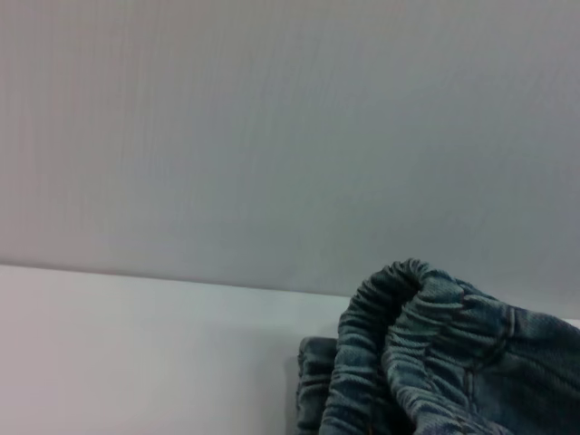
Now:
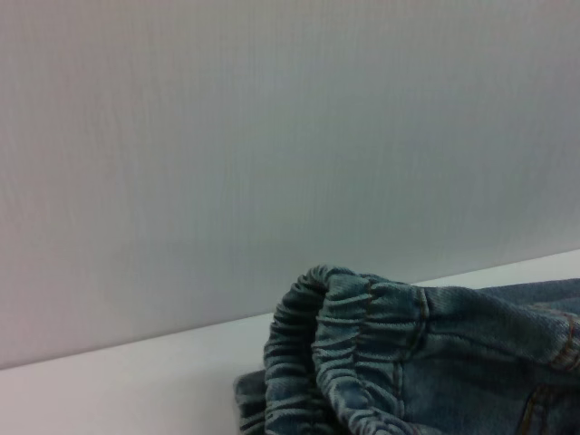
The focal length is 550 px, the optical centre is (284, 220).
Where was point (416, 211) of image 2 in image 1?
[497, 240]
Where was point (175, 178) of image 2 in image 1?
[295, 137]
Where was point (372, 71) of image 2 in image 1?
[510, 89]
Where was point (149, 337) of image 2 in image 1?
[211, 284]
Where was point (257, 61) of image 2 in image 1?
[412, 47]
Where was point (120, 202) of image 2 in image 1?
[239, 145]
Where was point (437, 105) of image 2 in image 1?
[556, 141]
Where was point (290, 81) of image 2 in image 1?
[434, 75]
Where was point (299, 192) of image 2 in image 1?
[399, 186]
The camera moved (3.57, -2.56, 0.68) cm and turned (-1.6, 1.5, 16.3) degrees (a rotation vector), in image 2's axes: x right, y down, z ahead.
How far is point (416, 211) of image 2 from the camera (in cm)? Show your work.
In image 1: (497, 240)
Lens distortion: small
With the camera's turn undone = (497, 240) rotated by (1.6, -1.5, -16.3) degrees = (476, 167)
Shift in x = 476 - 416 = 60 px
Pixels from centre = 476 - 284 = 192 px
Depth = (focal length · move right - pixels from centre · move ahead) / shift = (550 · 3.57 - 192 · 0.68) / 60 = (1963.5 - 130.56) / 60 = 1832.94 / 60 = 30.5 cm
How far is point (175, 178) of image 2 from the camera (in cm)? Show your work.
In image 1: (295, 137)
Lens distortion: small
With the camera's turn undone = (295, 137) rotated by (1.6, -1.5, -16.3) degrees = (255, 124)
Shift in x = 255 - 175 = 80 px
Pixels from centre = 255 - 284 = -29 px
Depth = (focal length · move right - pixels from centre · move ahead) / shift = (550 · 3.57 - (-29) · 0.68) / 80 = (1963.5 - (-19.72)) / 80 = 1983.22 / 80 = 24.8 cm
